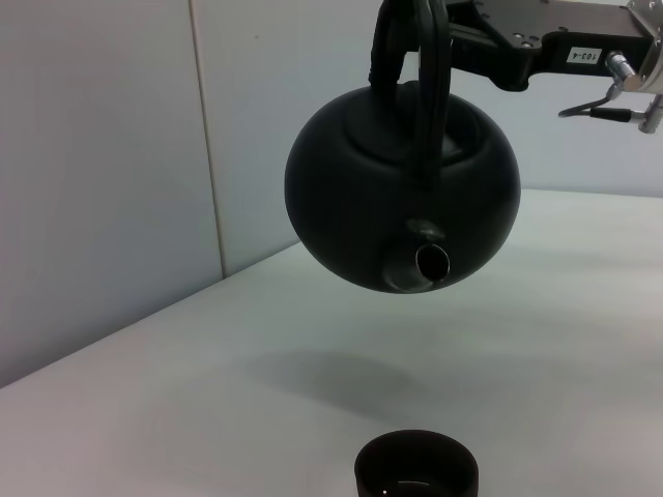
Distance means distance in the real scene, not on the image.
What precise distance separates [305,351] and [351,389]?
2.43 inches

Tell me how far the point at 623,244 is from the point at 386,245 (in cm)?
39.2

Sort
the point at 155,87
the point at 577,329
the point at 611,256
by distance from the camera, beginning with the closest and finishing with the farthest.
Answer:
the point at 577,329 < the point at 155,87 < the point at 611,256

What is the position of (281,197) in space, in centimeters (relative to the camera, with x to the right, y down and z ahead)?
(-4.4, -5.4, 63.6)

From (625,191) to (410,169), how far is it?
57.1cm

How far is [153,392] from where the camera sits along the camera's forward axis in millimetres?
397

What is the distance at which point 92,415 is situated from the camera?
1.238 ft

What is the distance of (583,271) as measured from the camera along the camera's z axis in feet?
1.739

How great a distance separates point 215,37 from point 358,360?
0.303 metres

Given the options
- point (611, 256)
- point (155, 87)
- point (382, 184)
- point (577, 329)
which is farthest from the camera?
point (611, 256)

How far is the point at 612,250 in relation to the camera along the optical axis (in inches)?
22.57

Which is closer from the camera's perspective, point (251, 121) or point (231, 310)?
point (231, 310)

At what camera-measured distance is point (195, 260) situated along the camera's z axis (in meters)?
0.554

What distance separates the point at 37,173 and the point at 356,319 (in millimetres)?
245

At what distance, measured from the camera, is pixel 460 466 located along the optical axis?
0.884 ft

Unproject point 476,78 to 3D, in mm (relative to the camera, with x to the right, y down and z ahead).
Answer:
(191, -218, 800)

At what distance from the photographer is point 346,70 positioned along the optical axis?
0.696m

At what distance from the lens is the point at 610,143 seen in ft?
2.435

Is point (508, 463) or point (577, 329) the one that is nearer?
point (508, 463)

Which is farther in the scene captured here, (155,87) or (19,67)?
(155,87)

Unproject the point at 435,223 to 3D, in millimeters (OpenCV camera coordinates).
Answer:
(49, -12, 279)

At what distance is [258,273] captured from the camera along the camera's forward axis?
1.929ft

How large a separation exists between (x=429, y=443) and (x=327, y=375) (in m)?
0.126
